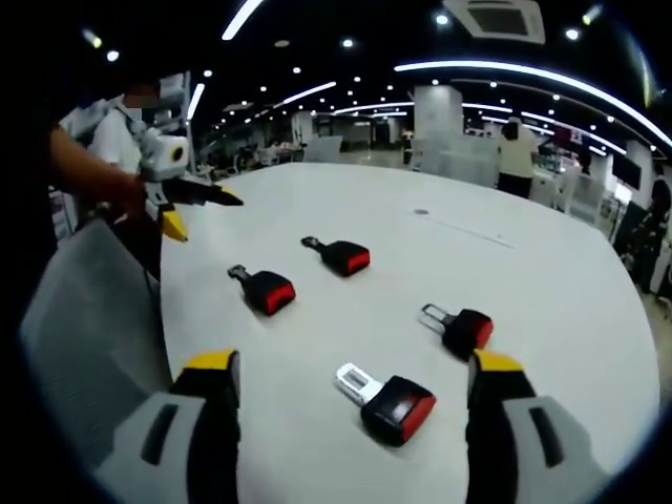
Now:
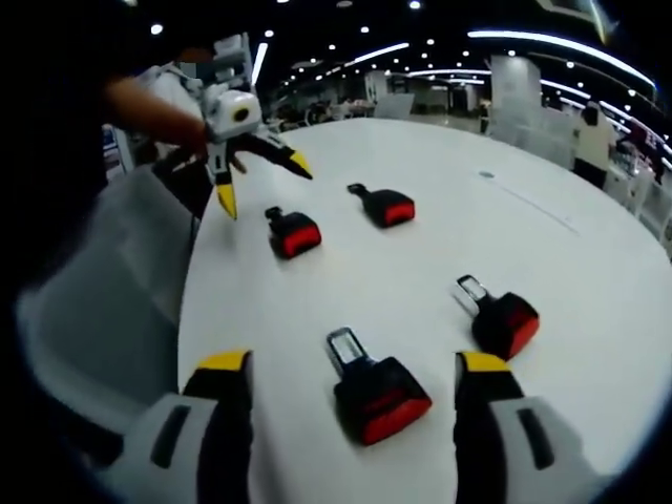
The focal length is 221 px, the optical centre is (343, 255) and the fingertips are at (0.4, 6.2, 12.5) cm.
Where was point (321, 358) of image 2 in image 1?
[336, 395]
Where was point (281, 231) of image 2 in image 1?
[256, 290]
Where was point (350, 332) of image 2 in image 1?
[352, 366]
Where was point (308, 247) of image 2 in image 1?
[285, 302]
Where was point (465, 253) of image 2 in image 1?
[420, 286]
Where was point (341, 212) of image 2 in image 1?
[303, 266]
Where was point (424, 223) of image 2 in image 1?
[378, 267]
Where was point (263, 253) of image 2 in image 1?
[240, 311]
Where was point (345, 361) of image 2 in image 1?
[358, 390]
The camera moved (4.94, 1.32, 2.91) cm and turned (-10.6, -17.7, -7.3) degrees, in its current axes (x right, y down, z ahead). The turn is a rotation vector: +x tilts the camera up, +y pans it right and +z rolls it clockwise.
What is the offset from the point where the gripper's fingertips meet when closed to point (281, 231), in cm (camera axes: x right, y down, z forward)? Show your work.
Same point in image 1: (256, 290)
Lens distortion: small
Corrected for the turn = (256, 290) rotated by (10.6, 17.7, 7.3) degrees = (328, 241)
Disparity in x = 328 - 281 = 47 px
Pixels from centre = 328 - 343 = -15 px
Depth = (focal length * move right - pixels from centre * move ahead) / disparity = (221 * 4.94 - (-15) * 2.91) / 47 = (1091.74 - (-43.65)) / 47 = 1135.39 / 47 = 24.2 cm
Right of the camera: about -7.0 cm
Down from the camera: about -2.7 cm
From the fingertips = (right, down, depth) - fingertips = (-7.0, -2.7, 24.2) - (0.4, 6.2, 12.5) = (-7.4, -8.9, 11.7) cm
Between the fingers? no
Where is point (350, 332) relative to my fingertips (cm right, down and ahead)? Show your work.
Same point in image 1: (352, 366)
Lens distortion: small
Corrected for the turn = (352, 366) rotated by (10.6, 17.7, 7.3) degrees = (408, 327)
Disparity in x = 408 - 350 = 58 px
Pixels from centre = 408 - 343 = 65 px
Depth = (focal length * move right - pixels from centre * move ahead) / disparity = (221 * 4.94 - 65 * 2.91) / 58 = (1091.74 - 189.15) / 58 = 902.59 / 58 = 15.6 cm
Right of the camera: about 0.5 cm
Down from the camera: about 5.6 cm
From the fingertips = (right, down, depth) - fingertips = (0.5, 5.6, 15.6) - (0.4, 6.2, 12.5) = (0.1, -0.6, 3.1) cm
Between the fingers? no
